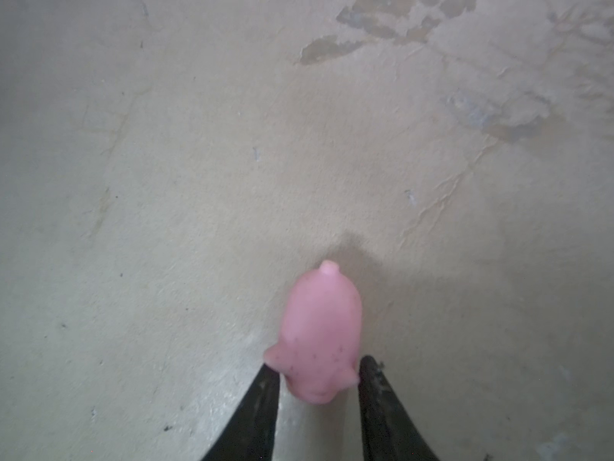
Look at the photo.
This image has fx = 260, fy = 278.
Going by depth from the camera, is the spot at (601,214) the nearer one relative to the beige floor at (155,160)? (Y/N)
Y
